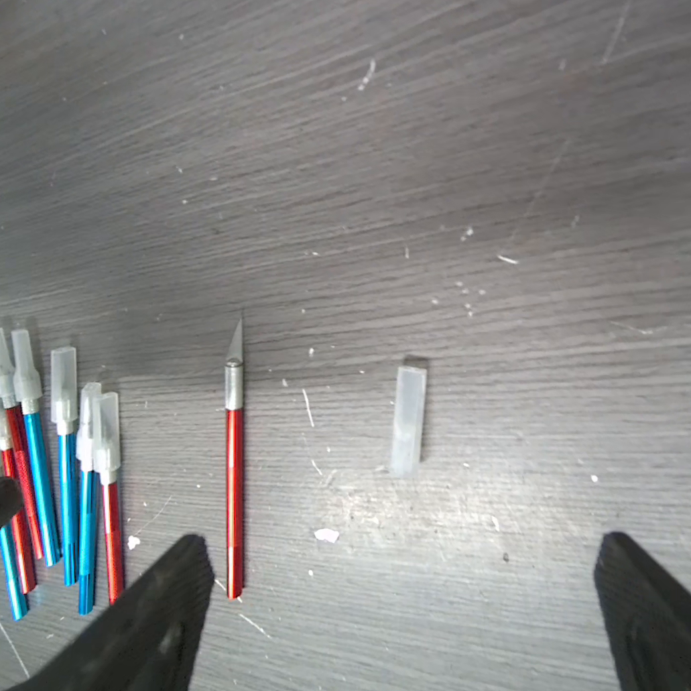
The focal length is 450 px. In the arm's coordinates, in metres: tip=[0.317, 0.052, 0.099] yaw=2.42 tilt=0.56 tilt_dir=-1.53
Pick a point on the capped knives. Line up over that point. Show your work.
Capped knives: pixel (20, 450)
Where the gripper would land: (505, 422)
Error right in the image ≈ -0.298 m
Error up in the image ≈ -0.052 m
Image right, in the arm's axes = (cos(yaw), sin(yaw)) = (cos(2.42), sin(2.42)) = (-0.751, 0.661)
Image up, in the arm's axes = (-sin(yaw), cos(yaw)) = (-0.661, -0.751)
Move = error right × image right + error up × image up = -0.298 × (-0.751, 0.661) + (-0.052) × (-0.661, -0.751) = (0.258, -0.158) m
Goal = tip + move = (0.317, 0.052) + (0.258, -0.158) = (0.575, -0.106) m
Distance to move = √(0.258² + (-0.158)²) = 0.303 m
Lined up already (within 0.02 m)? 0.303 ≥ 0.02, so no
